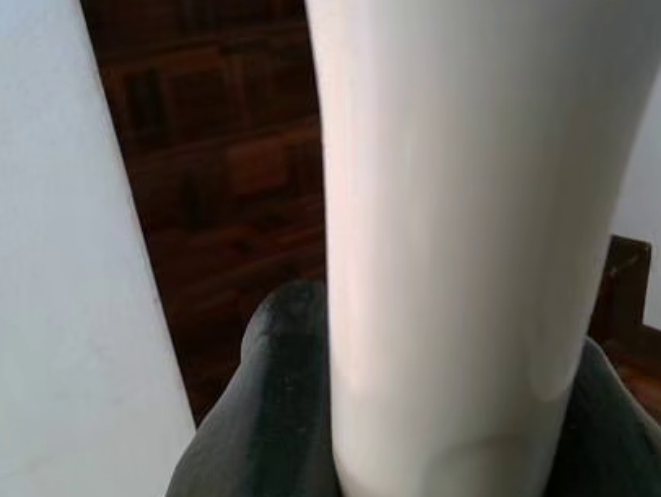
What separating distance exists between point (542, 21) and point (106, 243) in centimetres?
43.4

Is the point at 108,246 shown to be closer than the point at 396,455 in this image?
No

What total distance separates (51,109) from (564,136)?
1.362 feet

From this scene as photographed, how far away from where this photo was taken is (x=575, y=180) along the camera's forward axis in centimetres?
6.0

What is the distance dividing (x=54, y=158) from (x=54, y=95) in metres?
0.039

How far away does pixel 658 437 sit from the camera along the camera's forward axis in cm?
6.0

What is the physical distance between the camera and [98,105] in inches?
16.99

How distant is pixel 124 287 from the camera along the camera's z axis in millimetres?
468

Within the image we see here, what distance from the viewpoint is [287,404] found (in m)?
0.062

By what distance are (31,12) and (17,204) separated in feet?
0.376

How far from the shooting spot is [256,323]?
0.078m

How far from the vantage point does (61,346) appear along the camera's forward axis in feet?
1.499

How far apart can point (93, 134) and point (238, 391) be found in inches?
15.89

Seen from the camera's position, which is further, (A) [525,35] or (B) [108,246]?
(B) [108,246]

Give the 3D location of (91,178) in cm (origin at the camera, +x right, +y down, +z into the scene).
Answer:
(-15.4, -4.5, 44.0)

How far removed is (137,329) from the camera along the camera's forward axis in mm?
481

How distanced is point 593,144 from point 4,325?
1.469ft

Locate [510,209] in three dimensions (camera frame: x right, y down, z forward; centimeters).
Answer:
(1.6, -0.4, 6.0)

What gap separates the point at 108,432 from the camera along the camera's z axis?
489 millimetres

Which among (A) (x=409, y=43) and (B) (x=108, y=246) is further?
(B) (x=108, y=246)

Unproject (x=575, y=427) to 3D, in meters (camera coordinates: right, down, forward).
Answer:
(0.023, 0.017, 0.061)
